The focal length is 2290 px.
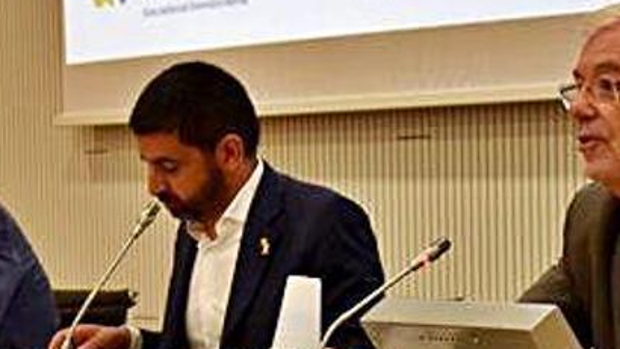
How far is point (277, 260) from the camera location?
13.5ft

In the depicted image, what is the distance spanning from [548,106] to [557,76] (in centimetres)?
13

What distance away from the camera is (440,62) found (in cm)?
496

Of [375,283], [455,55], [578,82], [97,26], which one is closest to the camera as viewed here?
[578,82]

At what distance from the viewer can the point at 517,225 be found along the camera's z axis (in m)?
4.93

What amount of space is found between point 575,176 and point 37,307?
114 centimetres

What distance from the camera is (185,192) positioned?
4.15 metres

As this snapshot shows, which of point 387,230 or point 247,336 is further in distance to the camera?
point 387,230

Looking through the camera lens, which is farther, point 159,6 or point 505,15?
point 159,6

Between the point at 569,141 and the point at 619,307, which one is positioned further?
the point at 569,141

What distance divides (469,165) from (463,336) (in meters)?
2.58

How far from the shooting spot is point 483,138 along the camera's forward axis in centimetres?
499

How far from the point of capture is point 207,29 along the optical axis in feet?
18.0

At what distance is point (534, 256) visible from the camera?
490cm

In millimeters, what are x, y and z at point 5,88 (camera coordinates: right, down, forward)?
(-862, -244, 6484)

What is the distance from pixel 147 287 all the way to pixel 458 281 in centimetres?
121

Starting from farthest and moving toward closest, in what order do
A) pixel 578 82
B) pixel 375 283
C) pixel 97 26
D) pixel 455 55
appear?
pixel 97 26 → pixel 455 55 → pixel 375 283 → pixel 578 82

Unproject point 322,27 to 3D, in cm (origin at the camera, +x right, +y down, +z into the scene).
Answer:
(3, -33, 521)

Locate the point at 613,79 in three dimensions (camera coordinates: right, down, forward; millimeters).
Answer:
(424, -133, 3214)

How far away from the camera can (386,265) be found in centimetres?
535

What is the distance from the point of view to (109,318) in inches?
207

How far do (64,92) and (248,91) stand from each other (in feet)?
2.84

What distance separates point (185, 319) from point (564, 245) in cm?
106
